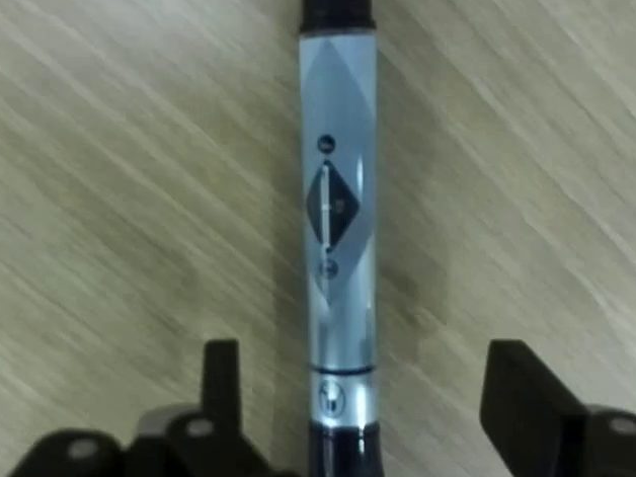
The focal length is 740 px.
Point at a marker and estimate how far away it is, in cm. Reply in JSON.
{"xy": [338, 31], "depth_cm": 14.9}
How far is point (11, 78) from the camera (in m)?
0.159
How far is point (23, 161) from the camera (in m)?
0.163
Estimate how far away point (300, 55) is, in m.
0.156
